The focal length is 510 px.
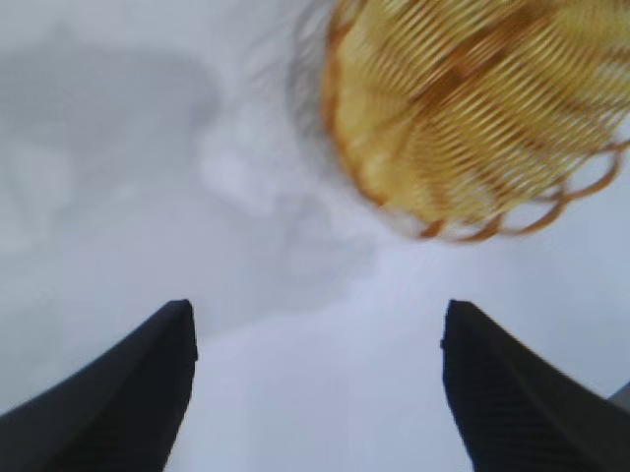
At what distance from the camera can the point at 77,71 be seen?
0.648ft

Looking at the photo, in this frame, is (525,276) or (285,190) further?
(525,276)

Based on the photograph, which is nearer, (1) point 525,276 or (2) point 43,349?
(2) point 43,349

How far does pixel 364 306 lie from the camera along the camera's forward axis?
0.248 metres

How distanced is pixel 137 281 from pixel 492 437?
0.552 feet

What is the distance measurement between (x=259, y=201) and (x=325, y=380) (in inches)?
3.81

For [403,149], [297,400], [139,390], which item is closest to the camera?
[139,390]

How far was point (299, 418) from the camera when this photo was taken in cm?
25.5

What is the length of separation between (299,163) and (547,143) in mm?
107

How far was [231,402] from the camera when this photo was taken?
0.805ft

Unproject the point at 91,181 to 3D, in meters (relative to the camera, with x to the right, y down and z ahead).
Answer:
(-0.094, -0.017, 0.208)

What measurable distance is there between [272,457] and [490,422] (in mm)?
186

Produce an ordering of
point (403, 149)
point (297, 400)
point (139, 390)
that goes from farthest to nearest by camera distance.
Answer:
point (297, 400) → point (403, 149) → point (139, 390)

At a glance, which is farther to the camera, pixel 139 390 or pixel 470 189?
pixel 470 189

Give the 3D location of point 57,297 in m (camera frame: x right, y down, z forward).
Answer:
(-0.112, 0.032, 0.217)

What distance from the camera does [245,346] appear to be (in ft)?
0.787

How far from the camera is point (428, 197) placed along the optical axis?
0.212m

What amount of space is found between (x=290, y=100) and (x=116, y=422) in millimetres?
165

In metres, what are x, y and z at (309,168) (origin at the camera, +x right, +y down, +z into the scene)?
(-0.005, -0.024, 0.226)

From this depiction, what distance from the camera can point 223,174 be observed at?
0.219 m

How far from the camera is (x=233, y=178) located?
8.66 inches

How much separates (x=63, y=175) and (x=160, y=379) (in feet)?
0.458

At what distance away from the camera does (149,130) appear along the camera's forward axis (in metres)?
0.208
